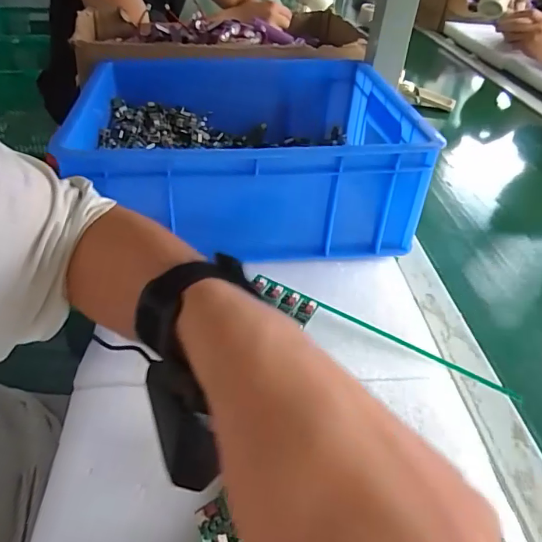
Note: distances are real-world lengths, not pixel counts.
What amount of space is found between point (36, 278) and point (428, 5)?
1.668 meters

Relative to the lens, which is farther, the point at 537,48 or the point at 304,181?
the point at 537,48

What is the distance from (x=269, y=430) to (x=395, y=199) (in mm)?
321

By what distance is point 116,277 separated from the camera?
26.8 cm

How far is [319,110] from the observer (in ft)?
2.022

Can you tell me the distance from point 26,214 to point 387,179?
29.3 cm

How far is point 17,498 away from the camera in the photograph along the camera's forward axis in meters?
0.412

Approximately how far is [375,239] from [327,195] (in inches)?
3.22

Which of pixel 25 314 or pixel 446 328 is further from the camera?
pixel 446 328

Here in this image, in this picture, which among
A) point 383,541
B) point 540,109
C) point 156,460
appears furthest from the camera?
point 540,109

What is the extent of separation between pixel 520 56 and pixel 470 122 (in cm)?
19.2

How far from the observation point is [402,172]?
40.4cm

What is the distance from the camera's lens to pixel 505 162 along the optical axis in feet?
5.730

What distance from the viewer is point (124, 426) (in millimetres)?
325

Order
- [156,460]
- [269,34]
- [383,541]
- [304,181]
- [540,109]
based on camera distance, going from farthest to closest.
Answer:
1. [540,109]
2. [269,34]
3. [304,181]
4. [156,460]
5. [383,541]

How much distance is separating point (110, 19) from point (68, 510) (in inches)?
28.02

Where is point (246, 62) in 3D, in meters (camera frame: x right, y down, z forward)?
(-0.033, -0.278, 0.567)

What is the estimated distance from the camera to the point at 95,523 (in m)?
0.290

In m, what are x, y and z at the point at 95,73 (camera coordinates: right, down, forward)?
(-0.214, -0.243, 0.521)

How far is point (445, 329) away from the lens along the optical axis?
0.453 metres

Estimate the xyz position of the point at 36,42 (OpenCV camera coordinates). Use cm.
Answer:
(-127.0, -124.5, 227.8)

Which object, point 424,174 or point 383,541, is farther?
point 424,174

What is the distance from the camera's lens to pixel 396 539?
144 mm
